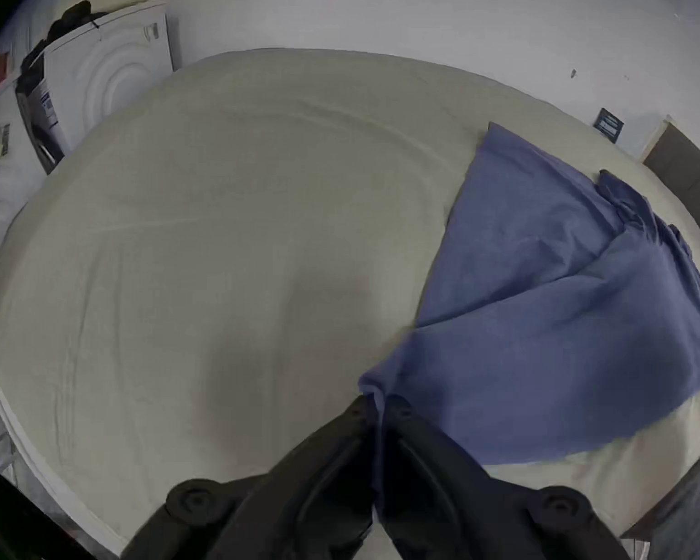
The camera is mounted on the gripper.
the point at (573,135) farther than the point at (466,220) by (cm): 24.0
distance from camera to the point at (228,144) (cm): 23.2
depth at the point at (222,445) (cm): 9.9
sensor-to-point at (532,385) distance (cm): 12.0
